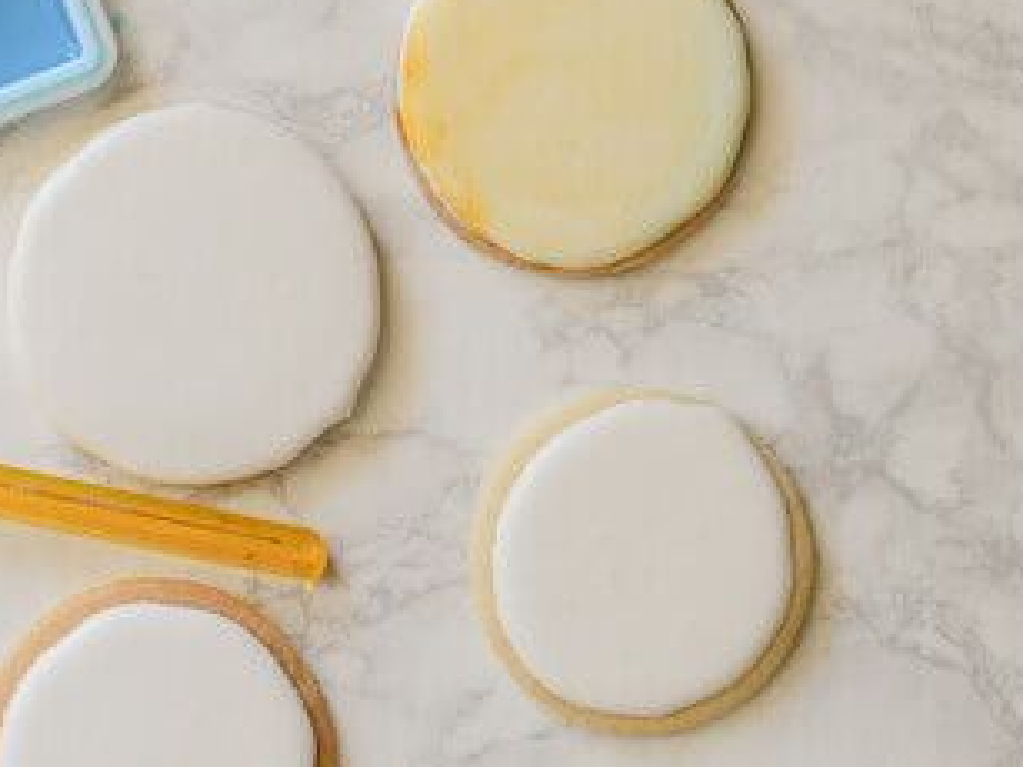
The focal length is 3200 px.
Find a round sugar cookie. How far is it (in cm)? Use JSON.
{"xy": [194, 295], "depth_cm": 69.5}
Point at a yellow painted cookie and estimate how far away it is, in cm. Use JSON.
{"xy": [574, 91], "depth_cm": 69.3}
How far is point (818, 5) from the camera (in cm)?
70.4
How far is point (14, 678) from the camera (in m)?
0.70
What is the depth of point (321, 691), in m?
0.70
